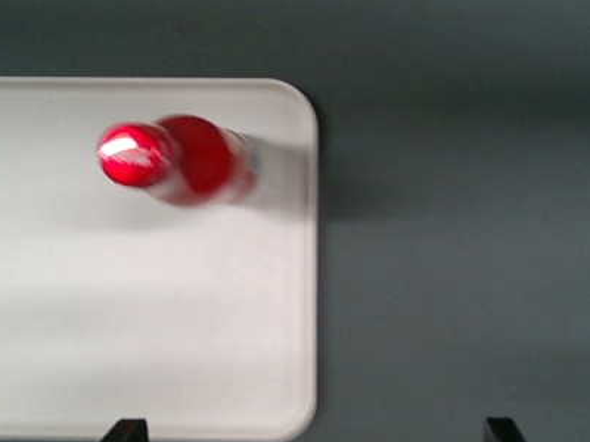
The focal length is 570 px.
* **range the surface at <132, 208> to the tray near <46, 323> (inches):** 4.3
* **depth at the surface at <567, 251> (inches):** 16.1
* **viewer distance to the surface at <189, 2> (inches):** 16.5
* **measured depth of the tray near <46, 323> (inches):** 17.3
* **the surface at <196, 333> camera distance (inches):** 17.0
